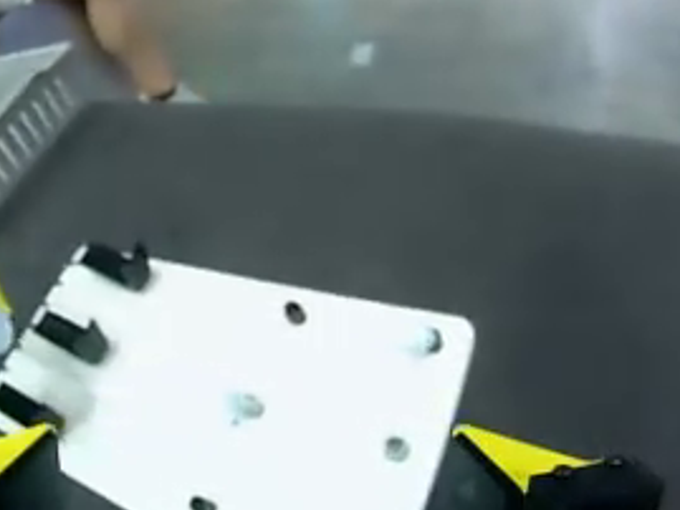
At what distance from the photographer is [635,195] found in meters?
0.309

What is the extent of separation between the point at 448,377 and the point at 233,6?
8.177 ft

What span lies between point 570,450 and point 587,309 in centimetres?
8.1

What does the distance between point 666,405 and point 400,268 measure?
17.3cm

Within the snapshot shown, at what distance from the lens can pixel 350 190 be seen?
0.370 meters

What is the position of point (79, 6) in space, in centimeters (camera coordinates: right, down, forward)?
(-58.6, -58.1, 103.5)

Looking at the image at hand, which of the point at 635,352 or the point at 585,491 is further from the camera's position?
the point at 635,352

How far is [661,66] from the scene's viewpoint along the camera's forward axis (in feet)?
4.632

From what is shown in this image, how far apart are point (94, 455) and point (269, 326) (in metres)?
0.131

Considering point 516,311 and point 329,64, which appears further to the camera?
point 329,64

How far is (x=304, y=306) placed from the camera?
311 millimetres

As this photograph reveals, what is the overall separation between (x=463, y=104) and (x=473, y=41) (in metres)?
0.363

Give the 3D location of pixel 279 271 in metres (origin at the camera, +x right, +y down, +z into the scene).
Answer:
(-0.038, 0.010, 0.338)

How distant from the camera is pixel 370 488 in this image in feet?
0.774

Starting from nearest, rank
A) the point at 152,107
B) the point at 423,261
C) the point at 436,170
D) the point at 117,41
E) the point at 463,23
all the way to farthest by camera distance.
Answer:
the point at 423,261
the point at 436,170
the point at 152,107
the point at 117,41
the point at 463,23

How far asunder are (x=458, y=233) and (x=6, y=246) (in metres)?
0.390

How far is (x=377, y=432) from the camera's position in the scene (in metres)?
0.253

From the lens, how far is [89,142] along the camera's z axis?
50.0cm

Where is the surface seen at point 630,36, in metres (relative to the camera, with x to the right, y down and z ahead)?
(1.021, -0.736, 1.539)

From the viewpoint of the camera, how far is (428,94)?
1.565 meters

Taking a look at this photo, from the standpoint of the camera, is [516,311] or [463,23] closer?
[516,311]

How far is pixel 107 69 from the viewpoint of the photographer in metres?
1.148

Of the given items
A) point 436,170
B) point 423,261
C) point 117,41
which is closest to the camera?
point 423,261
